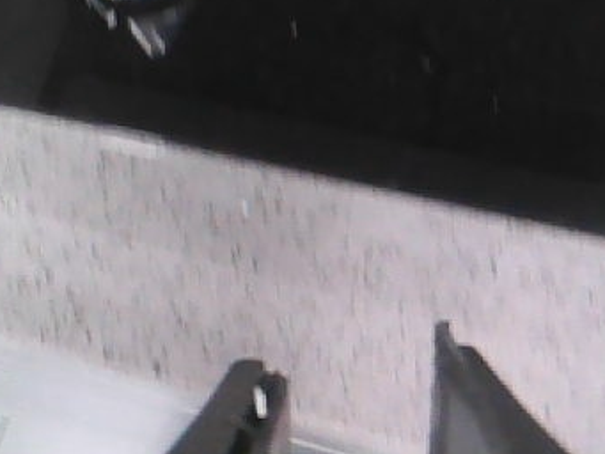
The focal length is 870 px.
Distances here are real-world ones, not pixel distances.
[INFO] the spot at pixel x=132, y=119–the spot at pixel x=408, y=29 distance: 0.11 meters.
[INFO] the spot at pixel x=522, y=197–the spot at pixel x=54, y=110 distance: 0.18 meters.
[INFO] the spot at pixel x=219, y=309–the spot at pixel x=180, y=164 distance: 0.06 meters.
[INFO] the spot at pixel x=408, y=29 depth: 0.33 meters.
